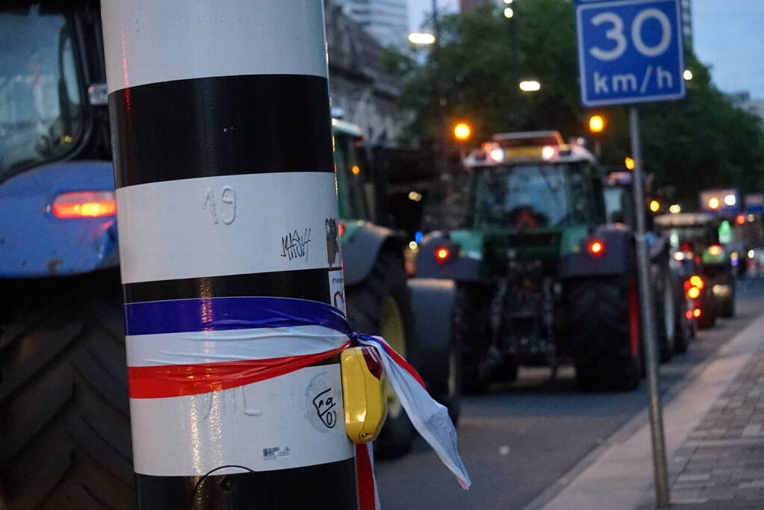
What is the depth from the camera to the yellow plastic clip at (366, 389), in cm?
301.6
